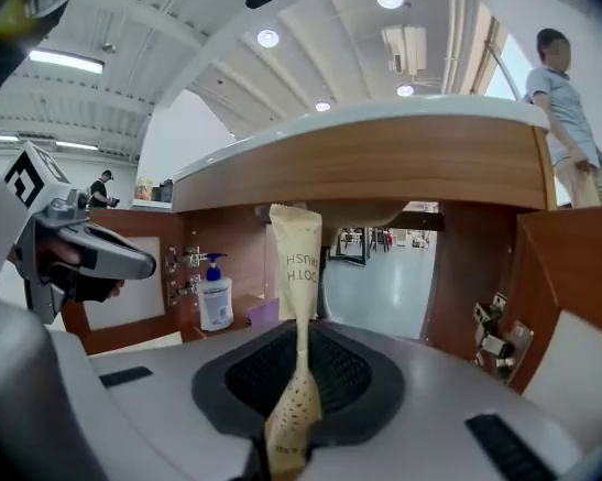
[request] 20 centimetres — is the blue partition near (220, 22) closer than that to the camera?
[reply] can't see any blue partition
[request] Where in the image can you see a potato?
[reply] potato not visible
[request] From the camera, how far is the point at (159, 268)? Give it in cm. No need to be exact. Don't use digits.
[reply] twenty-nine centimetres
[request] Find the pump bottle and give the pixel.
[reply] (214, 294)
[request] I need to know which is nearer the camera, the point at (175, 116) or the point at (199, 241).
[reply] the point at (199, 241)
